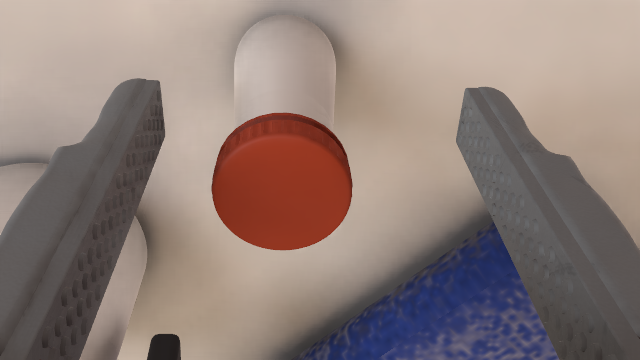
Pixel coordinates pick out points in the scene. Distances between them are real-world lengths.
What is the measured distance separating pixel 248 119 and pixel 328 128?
0.021 m

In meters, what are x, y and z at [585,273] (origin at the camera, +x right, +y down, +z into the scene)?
(0.043, 0.015, 0.099)

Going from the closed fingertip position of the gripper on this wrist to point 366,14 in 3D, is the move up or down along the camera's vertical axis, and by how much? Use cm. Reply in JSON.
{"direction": "up", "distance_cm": 4.0}

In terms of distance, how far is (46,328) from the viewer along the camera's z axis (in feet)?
0.284

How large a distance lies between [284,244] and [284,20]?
8.7cm

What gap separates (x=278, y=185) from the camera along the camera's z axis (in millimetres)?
145

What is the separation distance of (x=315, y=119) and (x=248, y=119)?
1.7 centimetres

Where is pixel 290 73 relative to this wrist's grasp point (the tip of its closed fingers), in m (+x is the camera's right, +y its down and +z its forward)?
(-0.007, -0.012, 0.007)

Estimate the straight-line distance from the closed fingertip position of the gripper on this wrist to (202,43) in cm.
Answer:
7.2

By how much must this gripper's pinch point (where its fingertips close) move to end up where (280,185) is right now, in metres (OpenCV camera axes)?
(-0.008, 0.020, -0.022)

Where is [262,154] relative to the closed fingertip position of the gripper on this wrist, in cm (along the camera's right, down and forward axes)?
(-1.1, 1.3, -2.7)

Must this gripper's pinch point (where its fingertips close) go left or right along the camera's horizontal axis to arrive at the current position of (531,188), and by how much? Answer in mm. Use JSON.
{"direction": "right", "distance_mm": 44}

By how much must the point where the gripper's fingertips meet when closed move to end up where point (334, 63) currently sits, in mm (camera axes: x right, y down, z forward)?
(7, -21, 43)

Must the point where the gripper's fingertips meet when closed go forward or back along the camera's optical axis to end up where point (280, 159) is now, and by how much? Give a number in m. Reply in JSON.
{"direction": "back", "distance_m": 0.026}

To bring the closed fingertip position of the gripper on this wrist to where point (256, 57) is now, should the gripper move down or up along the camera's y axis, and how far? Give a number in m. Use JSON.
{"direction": "up", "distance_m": 0.019}

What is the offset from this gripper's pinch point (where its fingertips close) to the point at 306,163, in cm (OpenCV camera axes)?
(-0.1, 1.5, -2.5)

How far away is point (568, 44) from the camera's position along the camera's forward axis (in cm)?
22.4

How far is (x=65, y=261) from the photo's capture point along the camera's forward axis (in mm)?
97

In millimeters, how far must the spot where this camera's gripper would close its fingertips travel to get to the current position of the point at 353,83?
66

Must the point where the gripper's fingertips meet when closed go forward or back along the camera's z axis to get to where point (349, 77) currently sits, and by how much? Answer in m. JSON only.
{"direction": "forward", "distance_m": 0.060}
